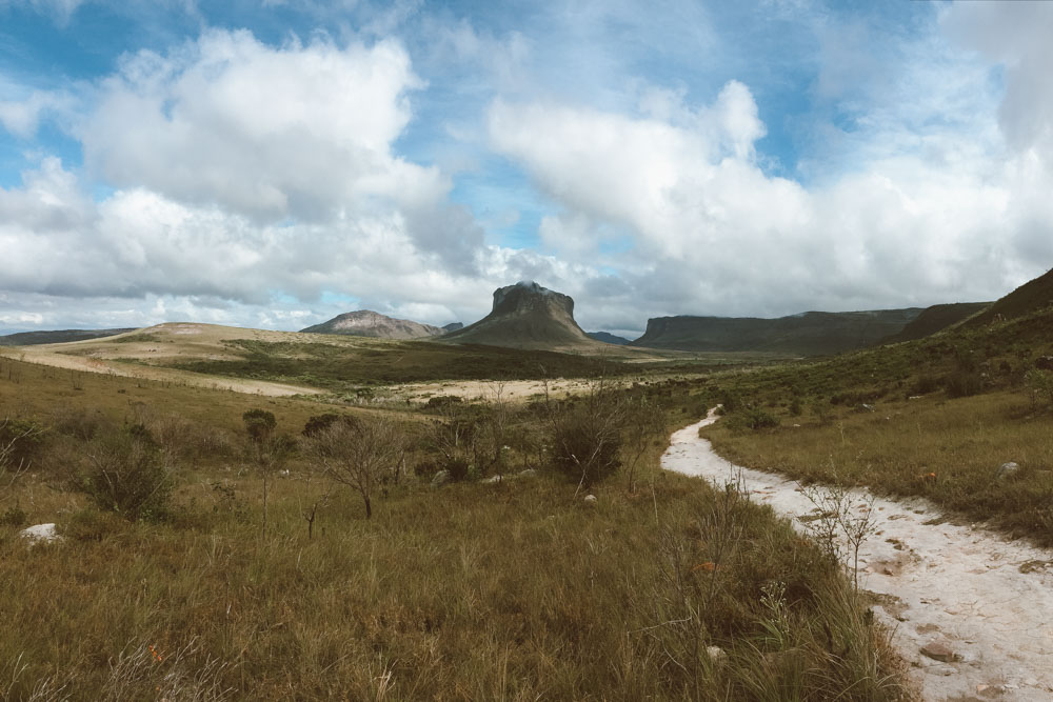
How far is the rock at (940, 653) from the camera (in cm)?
337.3
